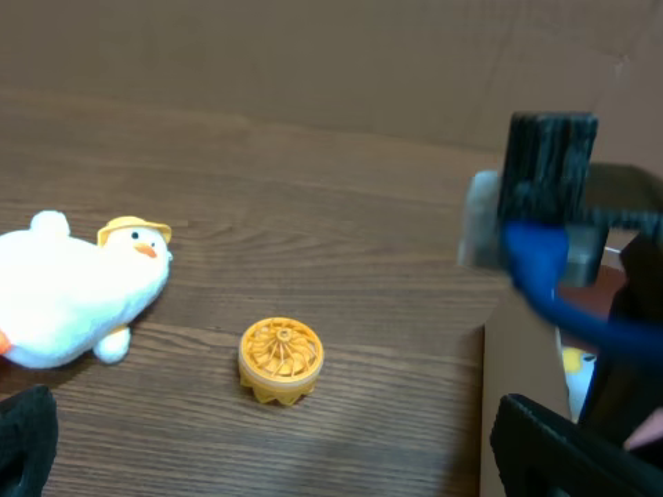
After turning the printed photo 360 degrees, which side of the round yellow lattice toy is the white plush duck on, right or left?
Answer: Left
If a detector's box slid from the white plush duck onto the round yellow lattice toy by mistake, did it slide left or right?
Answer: Right
